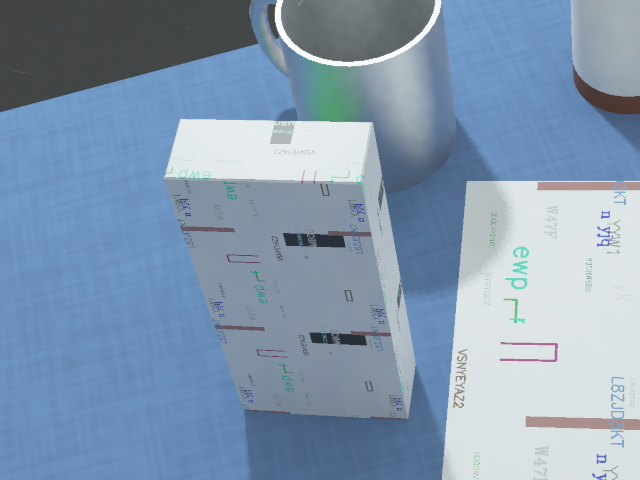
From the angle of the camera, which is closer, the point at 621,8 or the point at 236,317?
the point at 236,317

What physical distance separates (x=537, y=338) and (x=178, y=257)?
20.7 centimetres

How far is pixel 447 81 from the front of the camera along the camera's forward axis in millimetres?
874

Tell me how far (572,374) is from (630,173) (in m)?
0.135

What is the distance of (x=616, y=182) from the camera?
0.880 m

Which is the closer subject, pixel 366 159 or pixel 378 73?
pixel 366 159

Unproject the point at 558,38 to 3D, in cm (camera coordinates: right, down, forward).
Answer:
(14.2, -12.0, 95.3)

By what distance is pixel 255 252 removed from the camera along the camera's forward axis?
710mm

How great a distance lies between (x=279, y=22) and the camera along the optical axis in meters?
0.846

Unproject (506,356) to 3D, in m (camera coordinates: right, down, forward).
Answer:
(0.096, 0.060, 0.821)

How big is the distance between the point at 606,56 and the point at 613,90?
0.086 ft

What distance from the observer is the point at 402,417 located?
804 millimetres

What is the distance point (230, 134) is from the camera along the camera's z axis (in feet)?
2.254

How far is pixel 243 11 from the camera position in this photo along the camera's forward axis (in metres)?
2.113

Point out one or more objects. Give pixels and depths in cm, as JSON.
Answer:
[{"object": "box", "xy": [296, 263], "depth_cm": 71.2}]

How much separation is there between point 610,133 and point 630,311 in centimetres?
12.3

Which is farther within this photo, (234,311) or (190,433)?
(190,433)

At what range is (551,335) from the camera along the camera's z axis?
2.707 feet
